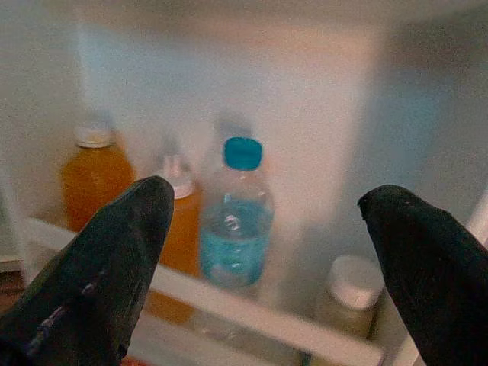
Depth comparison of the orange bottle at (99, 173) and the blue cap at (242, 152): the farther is the orange bottle.
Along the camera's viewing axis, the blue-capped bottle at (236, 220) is 23.1 cm out.
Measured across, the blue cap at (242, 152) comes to 2.8 cm.
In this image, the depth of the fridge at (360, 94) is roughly 21.8 cm.
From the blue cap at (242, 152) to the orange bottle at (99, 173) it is 13.4 cm.
